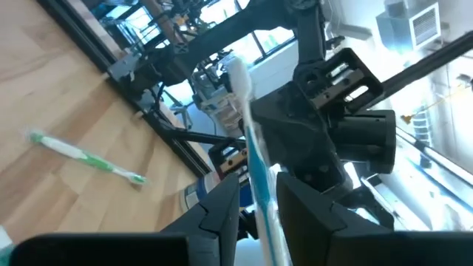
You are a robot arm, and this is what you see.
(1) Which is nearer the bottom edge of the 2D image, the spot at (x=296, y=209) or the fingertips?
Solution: the spot at (x=296, y=209)
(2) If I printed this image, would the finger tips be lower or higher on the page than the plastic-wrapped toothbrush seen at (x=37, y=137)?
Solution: lower
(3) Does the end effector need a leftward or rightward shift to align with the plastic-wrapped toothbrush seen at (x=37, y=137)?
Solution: left
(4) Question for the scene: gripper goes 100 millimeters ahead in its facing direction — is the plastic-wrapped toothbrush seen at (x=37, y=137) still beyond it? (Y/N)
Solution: Y
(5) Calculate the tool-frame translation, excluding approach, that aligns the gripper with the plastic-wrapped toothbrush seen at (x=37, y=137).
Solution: left 264 millimeters and down 49 millimeters
